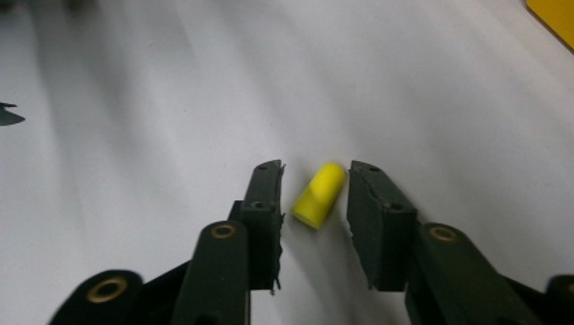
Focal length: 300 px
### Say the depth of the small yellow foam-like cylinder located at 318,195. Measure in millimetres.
104

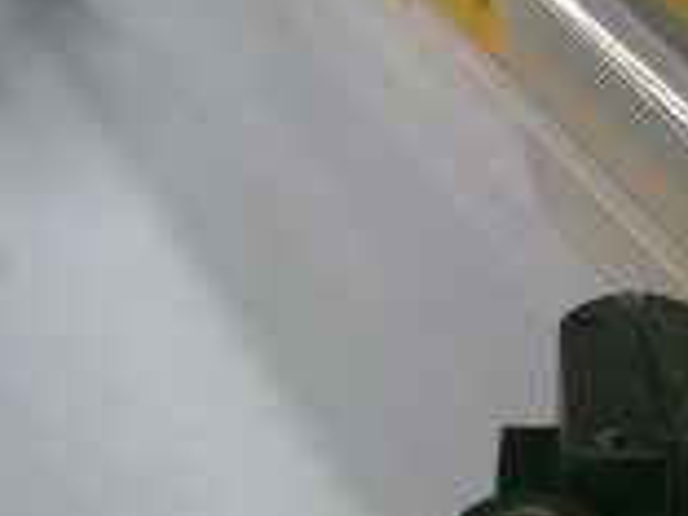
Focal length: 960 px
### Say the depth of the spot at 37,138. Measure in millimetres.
393

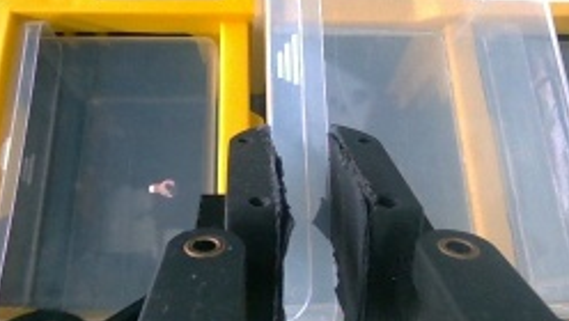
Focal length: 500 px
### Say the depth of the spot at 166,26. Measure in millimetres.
204

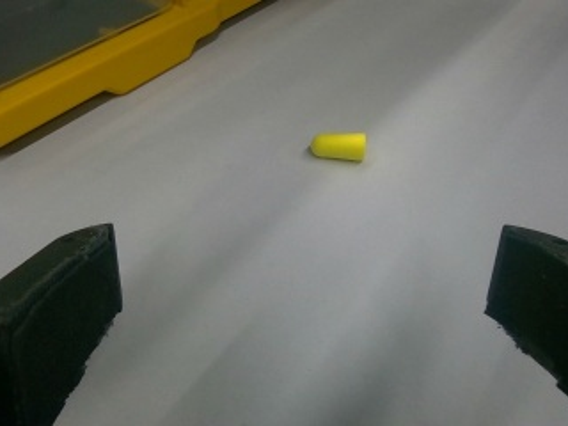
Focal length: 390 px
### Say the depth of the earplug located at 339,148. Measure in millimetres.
177

